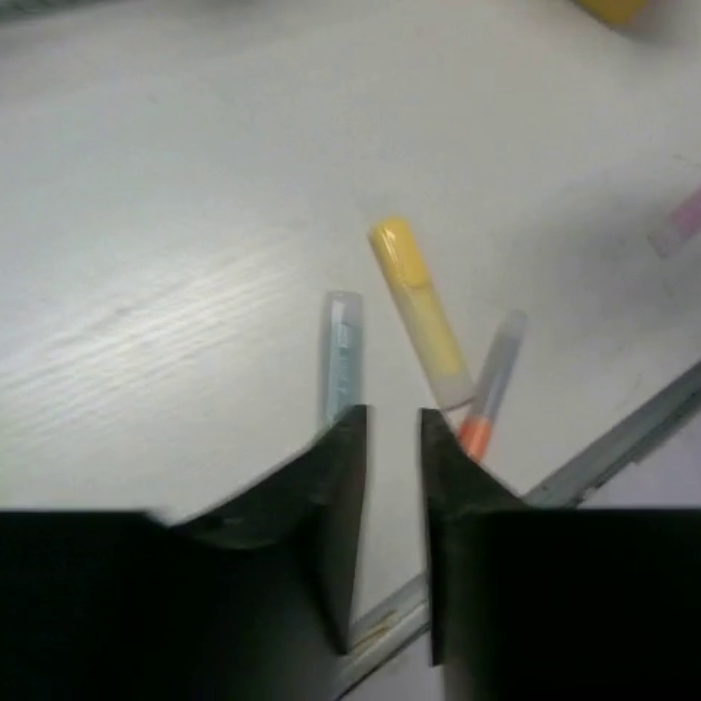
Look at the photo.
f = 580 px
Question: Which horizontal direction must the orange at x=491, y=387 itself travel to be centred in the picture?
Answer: Left

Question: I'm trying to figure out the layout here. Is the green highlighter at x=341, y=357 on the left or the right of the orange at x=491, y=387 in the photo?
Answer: Left

